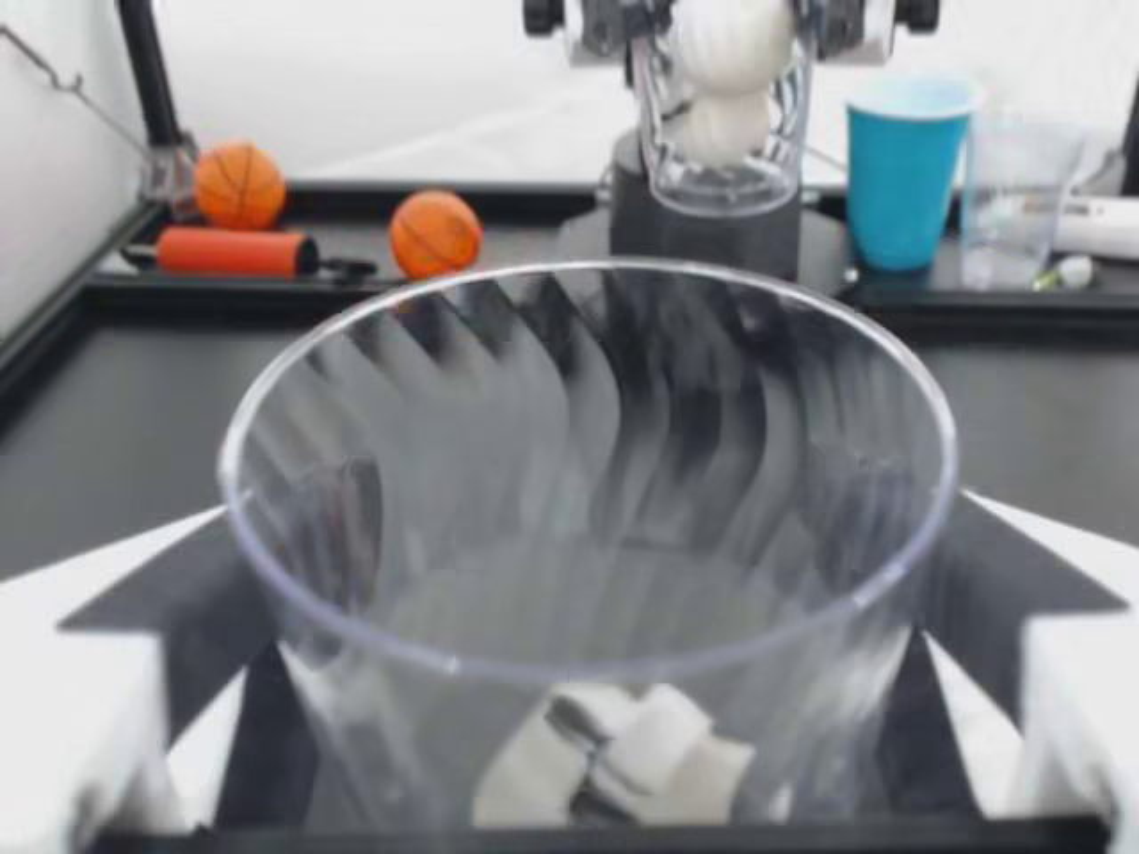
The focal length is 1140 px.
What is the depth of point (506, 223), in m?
0.87
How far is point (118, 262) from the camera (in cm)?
79.7
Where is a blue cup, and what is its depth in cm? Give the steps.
Position in the image: (908, 120)
Edges: (912, 79), (912, 269)
Size in pixels = 269 - 79 = 190 px
True size: about 12.9 cm
Depth = focal length * true size / size in pixels = 1140 * 12.9 / 190 = 77.4 cm
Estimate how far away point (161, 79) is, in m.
0.86
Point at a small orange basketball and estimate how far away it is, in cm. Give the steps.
Position in the image: (239, 185)
Edges: (196, 185), (283, 185)
Size in pixels = 283 - 196 = 87 px
True size: about 6.3 cm
Depth = focal length * true size / size in pixels = 1140 * 6.3 / 87 = 82.6 cm
